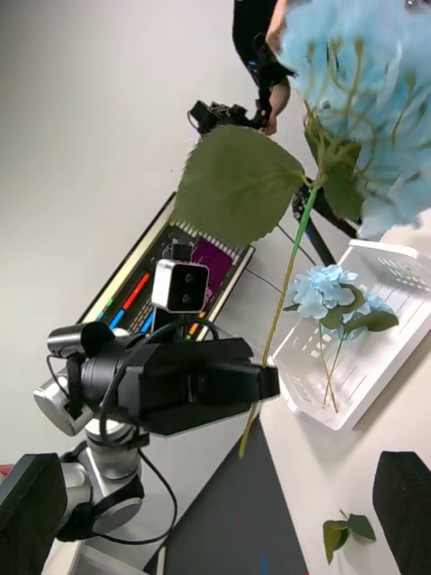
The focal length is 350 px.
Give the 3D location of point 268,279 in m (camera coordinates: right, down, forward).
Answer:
(0.378, -0.058, 2.306)

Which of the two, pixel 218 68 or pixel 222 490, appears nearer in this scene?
pixel 218 68

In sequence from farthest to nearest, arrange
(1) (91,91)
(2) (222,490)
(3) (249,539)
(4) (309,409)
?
(2) (222,490) > (1) (91,91) > (3) (249,539) > (4) (309,409)

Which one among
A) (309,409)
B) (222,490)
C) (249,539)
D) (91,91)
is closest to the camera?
(309,409)

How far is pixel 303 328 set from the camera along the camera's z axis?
2.866 feet

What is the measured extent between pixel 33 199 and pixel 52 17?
1.095 meters

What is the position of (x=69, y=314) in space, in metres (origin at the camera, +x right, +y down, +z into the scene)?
(-0.989, 0.177, 2.466)

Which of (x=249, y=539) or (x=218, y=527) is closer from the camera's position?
(x=249, y=539)

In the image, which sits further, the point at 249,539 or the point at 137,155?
the point at 137,155

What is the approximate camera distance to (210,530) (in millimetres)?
2367

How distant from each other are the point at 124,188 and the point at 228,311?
3.511ft

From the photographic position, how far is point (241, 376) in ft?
0.808

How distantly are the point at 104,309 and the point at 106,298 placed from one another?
7.4 centimetres

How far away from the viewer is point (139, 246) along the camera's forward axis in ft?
7.536

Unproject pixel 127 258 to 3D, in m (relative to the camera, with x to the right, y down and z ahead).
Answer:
(-0.547, -0.199, 2.307)

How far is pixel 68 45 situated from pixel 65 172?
755mm

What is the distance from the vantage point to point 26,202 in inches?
90.69

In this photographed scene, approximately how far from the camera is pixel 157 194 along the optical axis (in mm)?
2367

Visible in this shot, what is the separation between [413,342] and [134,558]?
3214 millimetres

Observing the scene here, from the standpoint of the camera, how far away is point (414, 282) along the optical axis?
2.340 ft

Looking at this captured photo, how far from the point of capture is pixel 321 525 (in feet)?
1.994

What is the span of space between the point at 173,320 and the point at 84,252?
226.4 cm

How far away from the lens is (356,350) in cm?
77.6
